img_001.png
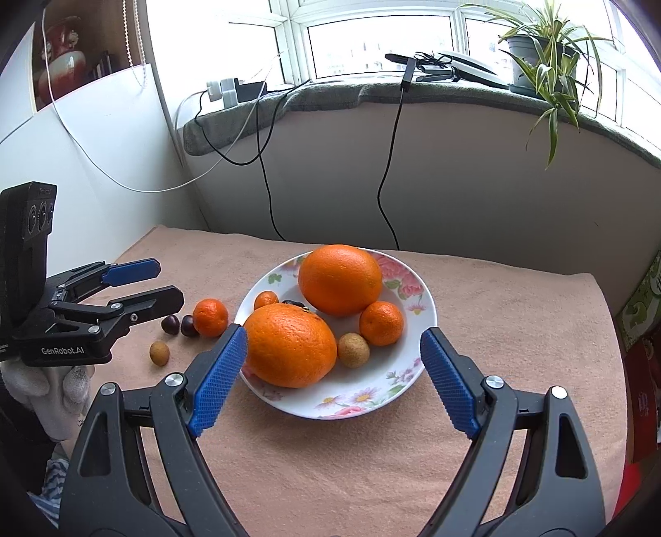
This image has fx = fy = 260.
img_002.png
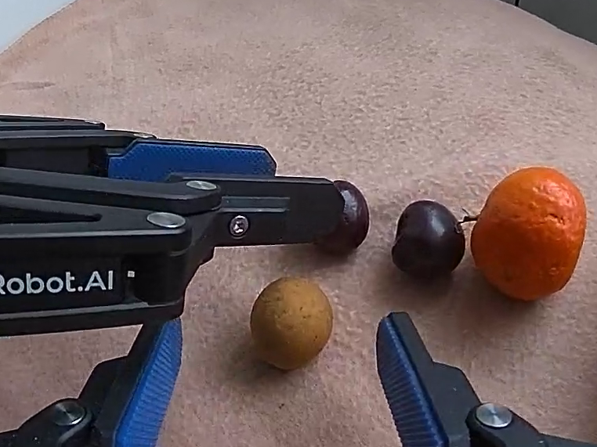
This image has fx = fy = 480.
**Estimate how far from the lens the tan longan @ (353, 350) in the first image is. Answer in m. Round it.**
It's roughly 0.19 m from the lens.

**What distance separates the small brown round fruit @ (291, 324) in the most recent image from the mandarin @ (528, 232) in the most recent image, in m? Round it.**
They're about 0.07 m apart.

